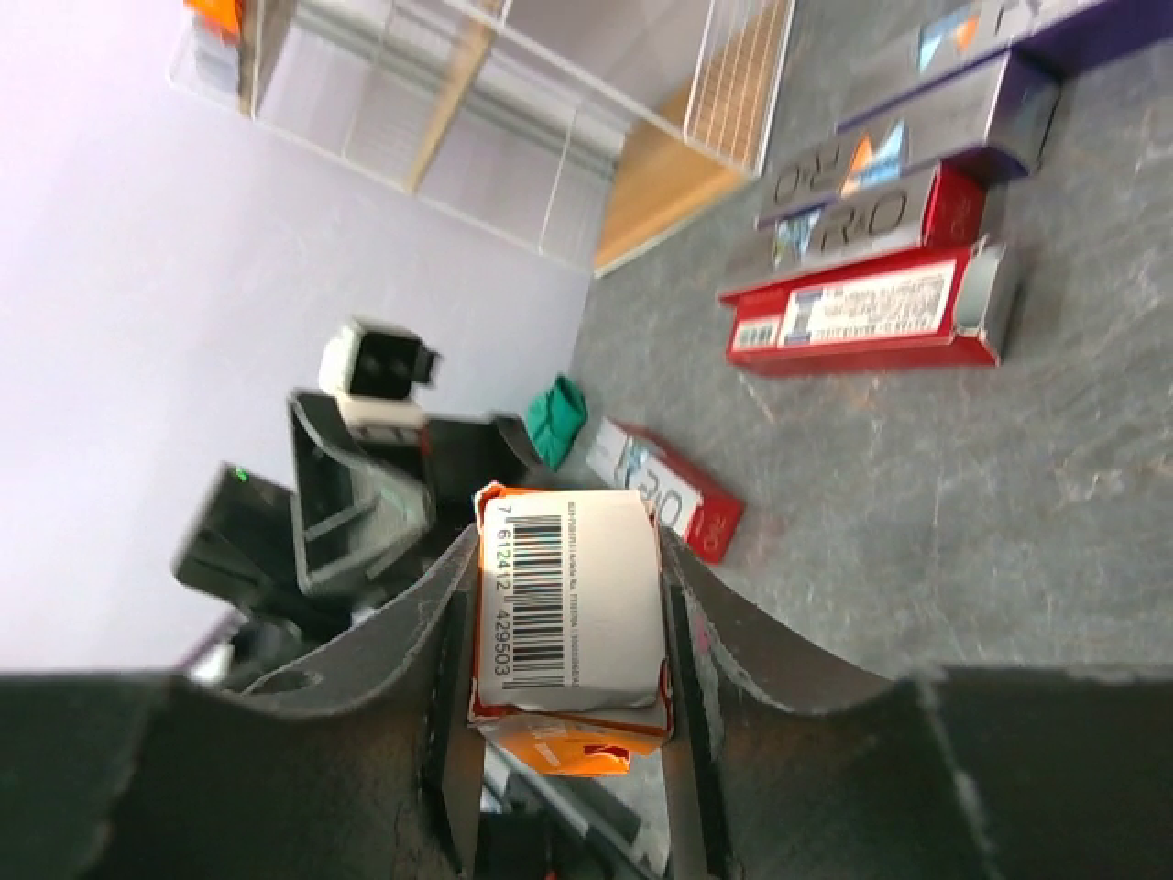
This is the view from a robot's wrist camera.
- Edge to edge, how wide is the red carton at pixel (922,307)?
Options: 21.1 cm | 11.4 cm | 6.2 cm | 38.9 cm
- 6.2 cm
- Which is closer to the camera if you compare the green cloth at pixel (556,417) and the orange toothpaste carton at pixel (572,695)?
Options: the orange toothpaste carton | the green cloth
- the orange toothpaste carton
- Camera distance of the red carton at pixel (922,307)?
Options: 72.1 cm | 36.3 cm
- 36.3 cm
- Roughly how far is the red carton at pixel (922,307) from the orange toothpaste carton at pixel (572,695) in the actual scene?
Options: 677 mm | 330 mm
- 330 mm
